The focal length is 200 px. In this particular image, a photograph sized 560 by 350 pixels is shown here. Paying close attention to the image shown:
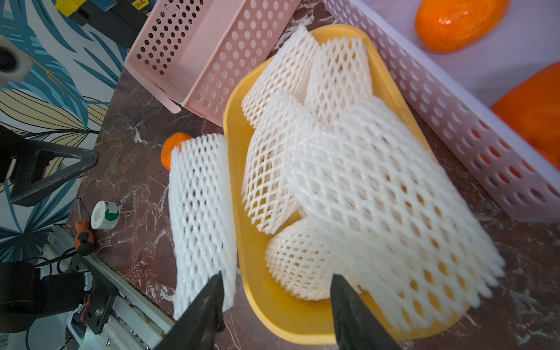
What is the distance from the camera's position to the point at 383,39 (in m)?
0.170

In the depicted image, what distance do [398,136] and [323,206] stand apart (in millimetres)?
52

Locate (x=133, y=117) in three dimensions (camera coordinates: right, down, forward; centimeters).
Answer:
(-35.1, -12.8, 48.9)

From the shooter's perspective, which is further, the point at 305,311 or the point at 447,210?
the point at 305,311

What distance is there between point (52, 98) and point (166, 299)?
0.624 meters

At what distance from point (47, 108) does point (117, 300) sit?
0.534 m

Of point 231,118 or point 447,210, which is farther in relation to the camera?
point 231,118

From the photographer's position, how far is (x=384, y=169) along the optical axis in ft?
0.336

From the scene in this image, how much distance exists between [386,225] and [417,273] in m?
0.024

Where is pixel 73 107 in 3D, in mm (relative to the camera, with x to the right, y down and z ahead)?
(-588, -178, 573)

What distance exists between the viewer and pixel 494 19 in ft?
0.525

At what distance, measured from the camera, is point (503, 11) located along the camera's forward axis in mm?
159

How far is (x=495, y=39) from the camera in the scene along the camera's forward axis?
0.179 metres

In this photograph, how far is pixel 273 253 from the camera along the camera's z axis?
18.3 centimetres

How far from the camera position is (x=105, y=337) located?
0.333 metres

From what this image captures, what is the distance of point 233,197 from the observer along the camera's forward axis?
193 mm

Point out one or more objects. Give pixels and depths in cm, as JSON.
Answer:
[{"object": "yellow tray", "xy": [272, 308], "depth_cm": 16.3}]

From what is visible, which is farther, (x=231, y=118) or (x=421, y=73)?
(x=231, y=118)
